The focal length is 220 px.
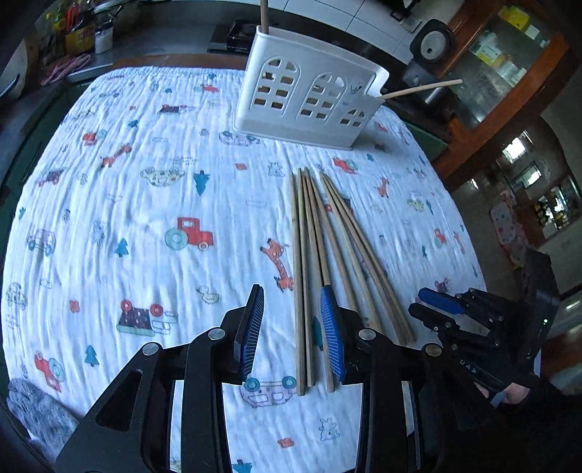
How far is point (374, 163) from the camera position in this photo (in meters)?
0.352

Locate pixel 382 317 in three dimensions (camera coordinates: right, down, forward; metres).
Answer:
(0.097, 0.091, 0.221)

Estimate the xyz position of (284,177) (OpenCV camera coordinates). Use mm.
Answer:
(-10, -69, 261)

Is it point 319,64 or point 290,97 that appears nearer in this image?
point 319,64

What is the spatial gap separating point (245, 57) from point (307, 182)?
429 millimetres

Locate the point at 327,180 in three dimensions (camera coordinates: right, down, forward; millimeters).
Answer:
(43, -70, 277)

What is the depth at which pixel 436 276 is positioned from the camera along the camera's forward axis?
0.284m

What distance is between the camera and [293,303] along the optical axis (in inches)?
7.78

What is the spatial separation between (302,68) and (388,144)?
28.9 cm

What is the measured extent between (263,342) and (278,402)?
0.057 m

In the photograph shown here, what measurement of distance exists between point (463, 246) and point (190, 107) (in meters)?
0.546

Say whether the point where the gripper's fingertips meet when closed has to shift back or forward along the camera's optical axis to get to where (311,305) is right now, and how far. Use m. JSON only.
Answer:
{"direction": "forward", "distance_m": 0.071}

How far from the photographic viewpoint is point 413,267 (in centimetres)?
27.2

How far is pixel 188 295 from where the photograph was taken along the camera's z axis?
6.58 inches

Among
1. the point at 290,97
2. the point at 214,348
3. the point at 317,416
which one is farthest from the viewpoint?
the point at 290,97

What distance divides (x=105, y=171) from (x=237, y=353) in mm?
252

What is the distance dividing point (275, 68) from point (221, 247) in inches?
7.90

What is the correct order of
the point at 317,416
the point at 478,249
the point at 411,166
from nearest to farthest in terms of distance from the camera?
the point at 317,416
the point at 411,166
the point at 478,249

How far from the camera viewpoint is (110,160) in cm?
18.9

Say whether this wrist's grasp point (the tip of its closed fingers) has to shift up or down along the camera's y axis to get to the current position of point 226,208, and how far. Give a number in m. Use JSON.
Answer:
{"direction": "up", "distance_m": 0.062}

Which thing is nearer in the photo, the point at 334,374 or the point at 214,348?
the point at 214,348

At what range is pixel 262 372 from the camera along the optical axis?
6.29 inches

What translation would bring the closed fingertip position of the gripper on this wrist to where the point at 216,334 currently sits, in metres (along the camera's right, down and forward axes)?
(-0.028, 0.002, -0.056)

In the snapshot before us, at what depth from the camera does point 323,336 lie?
19.0 centimetres

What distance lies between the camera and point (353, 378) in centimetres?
6.5

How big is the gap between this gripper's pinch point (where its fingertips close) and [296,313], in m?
0.071

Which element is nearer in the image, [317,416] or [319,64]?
[317,416]
